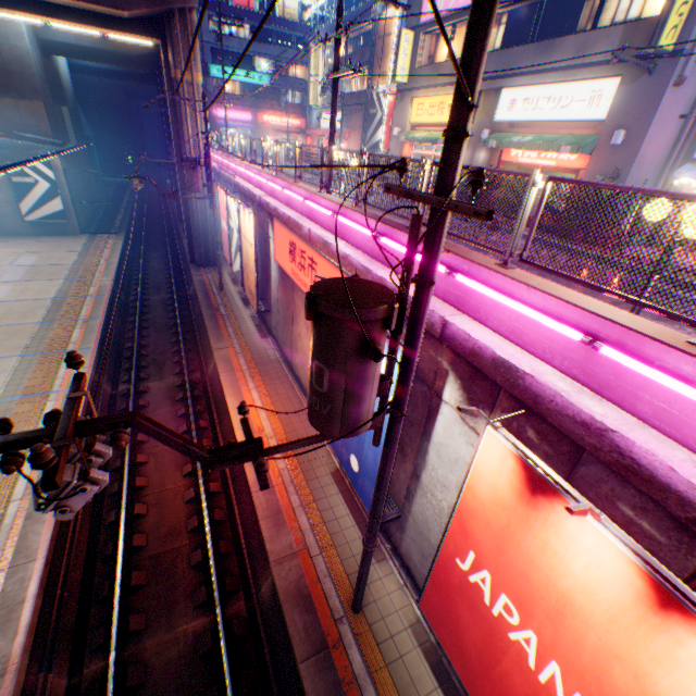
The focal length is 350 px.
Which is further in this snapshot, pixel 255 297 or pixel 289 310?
pixel 255 297

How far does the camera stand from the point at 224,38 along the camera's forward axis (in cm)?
4341

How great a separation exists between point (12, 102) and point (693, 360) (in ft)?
122

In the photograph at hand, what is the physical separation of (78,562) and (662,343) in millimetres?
12254

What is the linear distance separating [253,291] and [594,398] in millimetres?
14560

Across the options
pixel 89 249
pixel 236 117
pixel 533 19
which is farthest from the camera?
pixel 236 117

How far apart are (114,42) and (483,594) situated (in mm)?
40082

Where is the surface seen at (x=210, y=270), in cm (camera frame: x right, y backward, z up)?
(-969, -2450, 547)

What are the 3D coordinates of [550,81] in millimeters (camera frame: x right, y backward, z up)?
(8182, -14039, 10771)

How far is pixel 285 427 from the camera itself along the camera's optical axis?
11.8m

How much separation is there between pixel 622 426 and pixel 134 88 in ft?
287

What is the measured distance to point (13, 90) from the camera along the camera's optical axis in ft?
77.0

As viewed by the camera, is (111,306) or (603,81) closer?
(603,81)

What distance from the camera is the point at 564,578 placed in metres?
3.56

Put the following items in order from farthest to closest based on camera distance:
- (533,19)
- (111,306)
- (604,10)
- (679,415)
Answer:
(111,306) > (533,19) > (604,10) > (679,415)

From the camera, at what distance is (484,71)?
658 inches

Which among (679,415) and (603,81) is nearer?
(679,415)

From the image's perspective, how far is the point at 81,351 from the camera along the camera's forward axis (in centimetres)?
1454

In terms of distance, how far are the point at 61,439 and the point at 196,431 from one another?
34.7ft

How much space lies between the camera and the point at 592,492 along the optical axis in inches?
150

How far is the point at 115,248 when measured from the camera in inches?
1055

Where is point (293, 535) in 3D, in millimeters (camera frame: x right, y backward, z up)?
(-1360, -8617, -4645)

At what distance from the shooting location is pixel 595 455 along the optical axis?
11.7 ft
